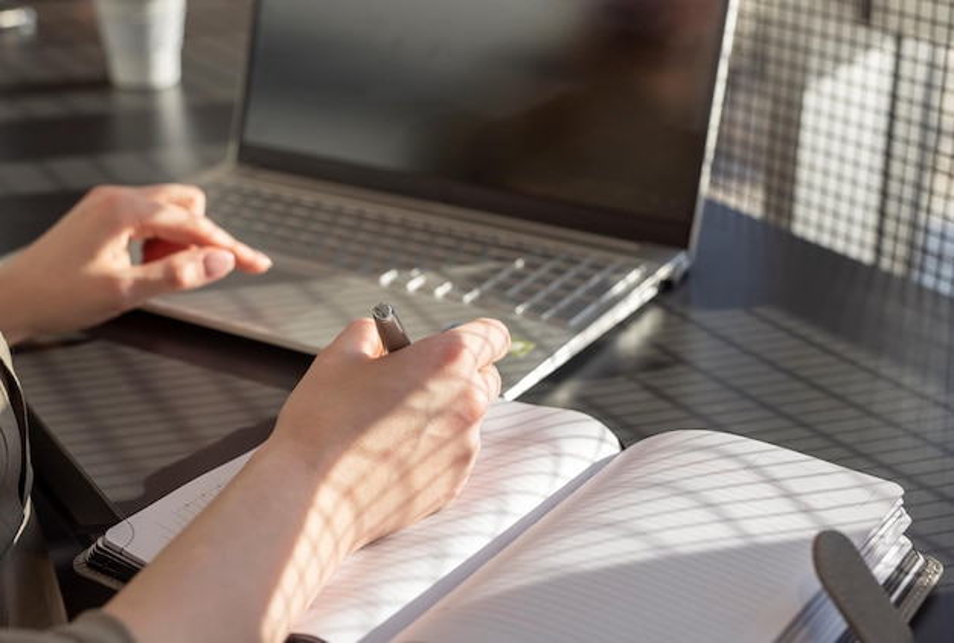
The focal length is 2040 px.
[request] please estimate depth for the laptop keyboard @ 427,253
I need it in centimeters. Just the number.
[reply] 127.6
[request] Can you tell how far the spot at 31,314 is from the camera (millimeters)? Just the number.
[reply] 1210
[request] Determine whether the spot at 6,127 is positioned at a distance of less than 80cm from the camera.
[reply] no
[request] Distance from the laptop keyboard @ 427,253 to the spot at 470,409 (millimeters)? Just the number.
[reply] 287
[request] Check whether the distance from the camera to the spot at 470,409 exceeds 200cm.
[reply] no
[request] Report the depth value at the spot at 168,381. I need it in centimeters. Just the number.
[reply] 117.5
